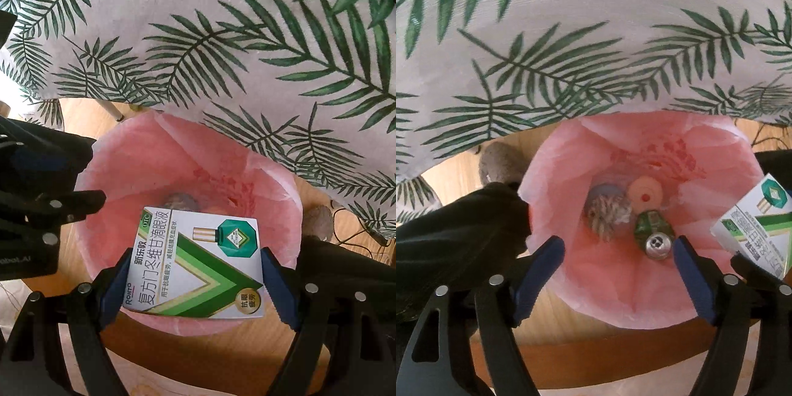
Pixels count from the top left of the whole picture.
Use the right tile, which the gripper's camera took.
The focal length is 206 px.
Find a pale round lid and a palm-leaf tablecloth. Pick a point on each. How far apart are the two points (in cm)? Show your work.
Pale round lid: at (645, 190), depth ≈ 44.0 cm
Palm-leaf tablecloth: at (581, 38), depth ≈ 7.6 cm
Offset in the image plane ≈ 11.0 cm
Depth offset = 44.0 - 7.6 = 36.4 cm
Total distance = sqrt(offset in the image plane^2 + depth offset^2) = sqrt(11.0^2 + 36.4^2) = 38.0 cm
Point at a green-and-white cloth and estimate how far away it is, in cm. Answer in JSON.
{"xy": [606, 215], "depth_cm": 43.5}
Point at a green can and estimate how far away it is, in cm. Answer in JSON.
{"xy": [653, 235], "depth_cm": 38.9}
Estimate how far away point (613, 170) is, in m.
0.42
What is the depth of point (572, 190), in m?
0.28
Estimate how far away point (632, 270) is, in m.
0.33
